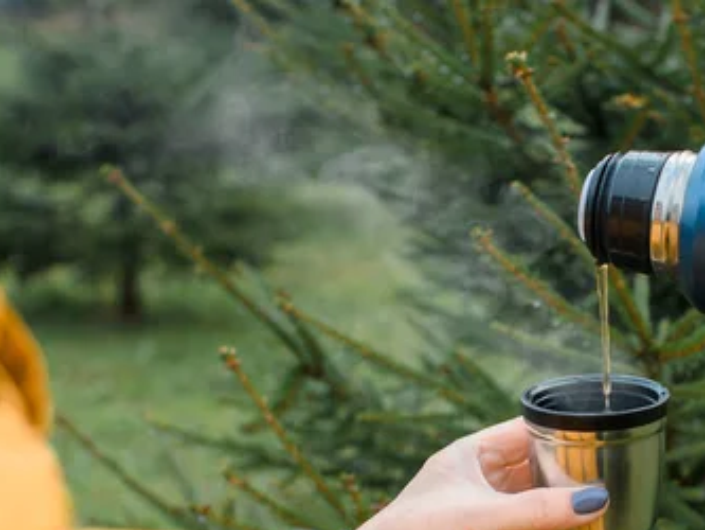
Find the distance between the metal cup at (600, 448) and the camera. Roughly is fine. 95cm
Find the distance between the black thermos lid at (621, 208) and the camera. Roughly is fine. 94cm
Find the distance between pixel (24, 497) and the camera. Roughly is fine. 60cm
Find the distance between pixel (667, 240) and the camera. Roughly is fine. 94cm
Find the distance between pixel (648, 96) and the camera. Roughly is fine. 141cm
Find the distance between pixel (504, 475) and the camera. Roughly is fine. 103cm
